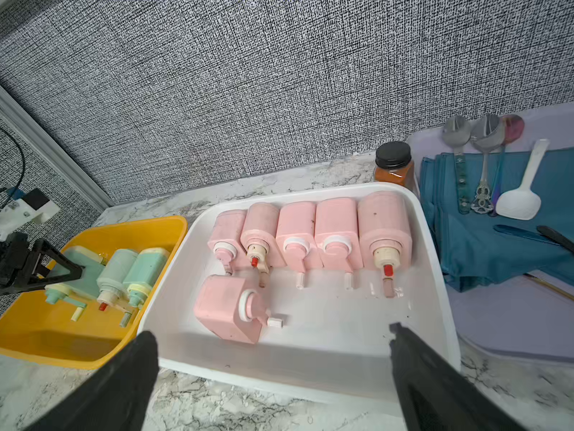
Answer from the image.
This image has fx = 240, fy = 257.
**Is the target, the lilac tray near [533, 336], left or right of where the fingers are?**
Right, judging by the image.

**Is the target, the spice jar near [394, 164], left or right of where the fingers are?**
Right, judging by the image.

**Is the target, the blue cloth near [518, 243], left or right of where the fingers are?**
Right, judging by the image.

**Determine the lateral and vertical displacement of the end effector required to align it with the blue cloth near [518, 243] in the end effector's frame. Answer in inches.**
Move the gripper 11.2in to the right and 2.8in down.

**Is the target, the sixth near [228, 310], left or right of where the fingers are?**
Left, judging by the image.

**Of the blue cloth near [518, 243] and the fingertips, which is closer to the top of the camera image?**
The blue cloth near [518, 243] is closer to the top edge than the fingertips.

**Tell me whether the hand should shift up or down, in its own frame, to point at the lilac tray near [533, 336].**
Go down.

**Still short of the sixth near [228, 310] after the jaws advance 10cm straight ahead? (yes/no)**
Yes.

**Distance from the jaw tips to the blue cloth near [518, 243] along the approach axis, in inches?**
I'd say 6.9in.

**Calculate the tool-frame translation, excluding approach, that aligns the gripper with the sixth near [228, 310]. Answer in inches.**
The alignment correction needed for the sixth near [228, 310] in the gripper frame is 2.1in to the left and 5.4in down.

